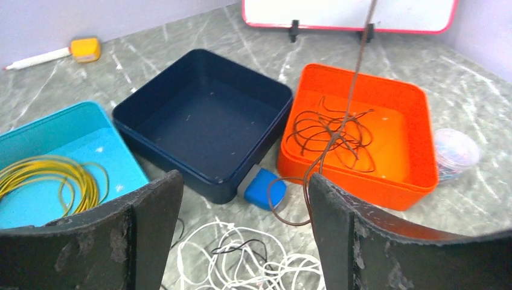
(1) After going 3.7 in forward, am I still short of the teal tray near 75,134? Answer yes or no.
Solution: Yes
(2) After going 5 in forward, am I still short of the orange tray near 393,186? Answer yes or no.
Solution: No
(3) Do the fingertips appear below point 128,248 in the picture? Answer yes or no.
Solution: No.
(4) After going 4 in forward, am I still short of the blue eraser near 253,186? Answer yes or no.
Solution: No
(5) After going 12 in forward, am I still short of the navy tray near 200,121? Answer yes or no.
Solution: No
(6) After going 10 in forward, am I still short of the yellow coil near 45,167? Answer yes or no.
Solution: No
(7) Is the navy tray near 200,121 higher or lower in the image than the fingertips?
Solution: In the image, the navy tray near 200,121 appears higher than the fingertips.
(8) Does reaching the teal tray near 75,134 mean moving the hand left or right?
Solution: Relative to the gripper, the teal tray near 75,134 is on the left.
